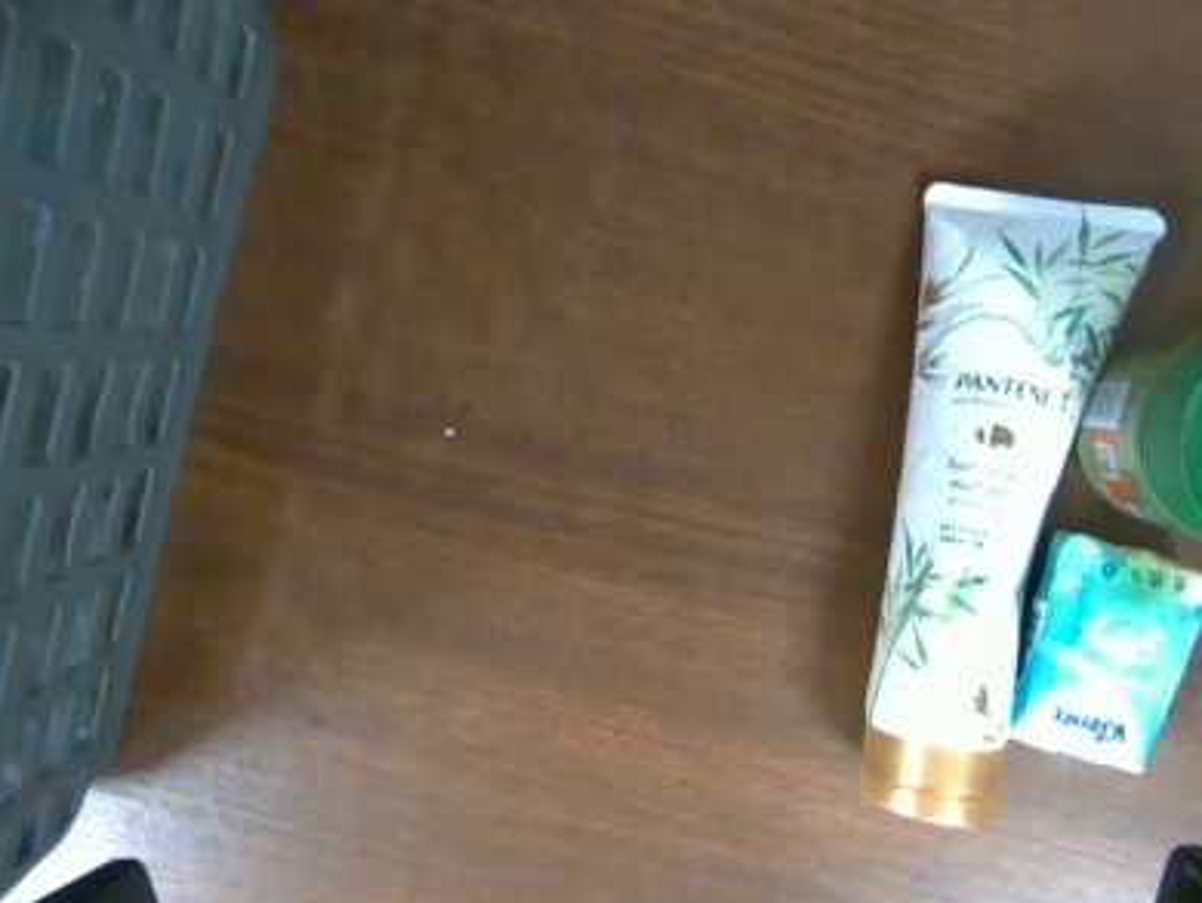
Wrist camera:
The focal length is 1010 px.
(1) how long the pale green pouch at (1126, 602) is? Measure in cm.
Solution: approx. 7.5 cm
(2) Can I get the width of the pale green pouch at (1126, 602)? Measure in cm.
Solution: approx. 5.1 cm
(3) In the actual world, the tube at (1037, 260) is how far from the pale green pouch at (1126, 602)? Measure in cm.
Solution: approx. 11.7 cm
